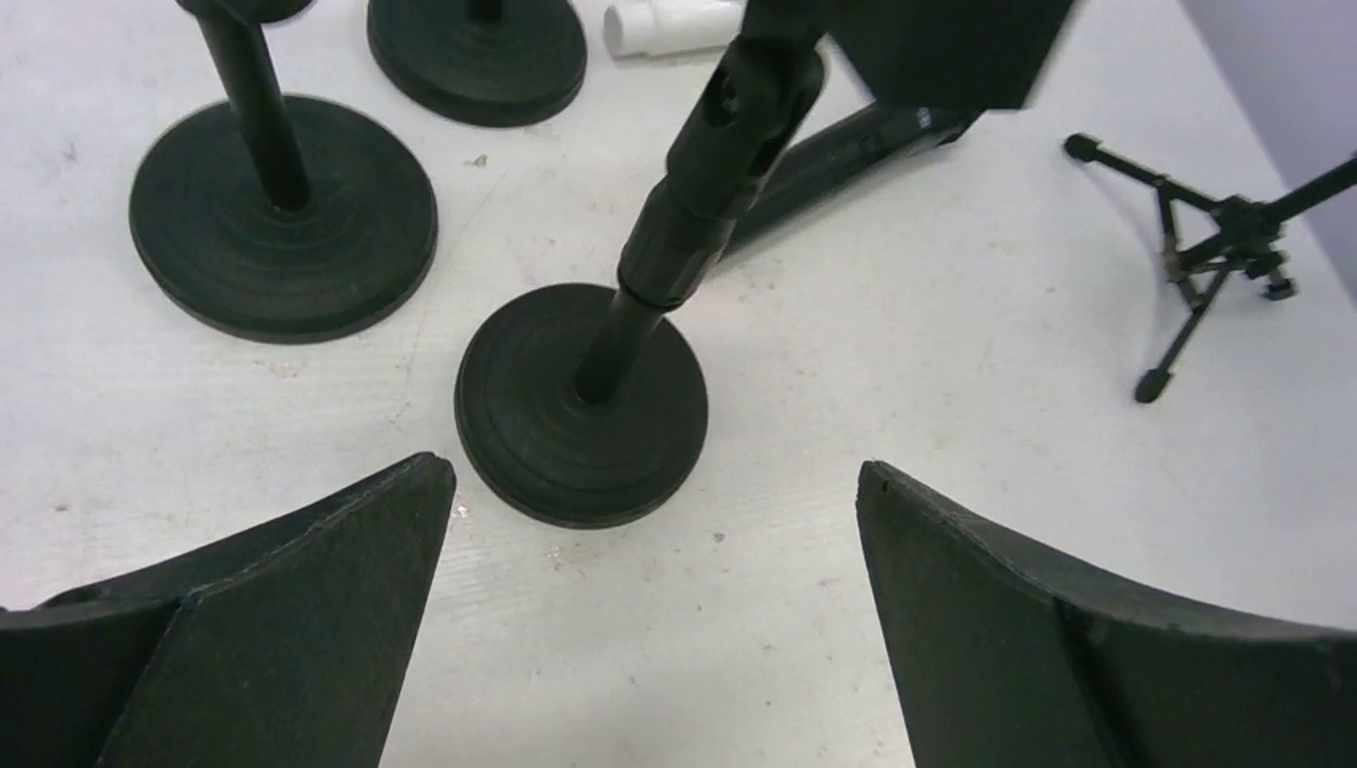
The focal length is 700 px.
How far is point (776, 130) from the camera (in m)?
0.141
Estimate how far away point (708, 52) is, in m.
0.413
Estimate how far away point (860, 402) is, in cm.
35.6
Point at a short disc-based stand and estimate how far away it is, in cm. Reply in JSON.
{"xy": [285, 208], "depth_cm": 27.6}
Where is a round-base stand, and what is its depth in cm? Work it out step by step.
Location: (581, 463)
Edge pixels: (470, 346), (690, 470)
Apparent span = sqrt((690 - 470)^2 + (470 - 346)^2) = 253 px
Physical span: about 10.7 cm
Distance = focal length * physical span / apparent span = 700 * 10.7 / 253 = 29.6 cm
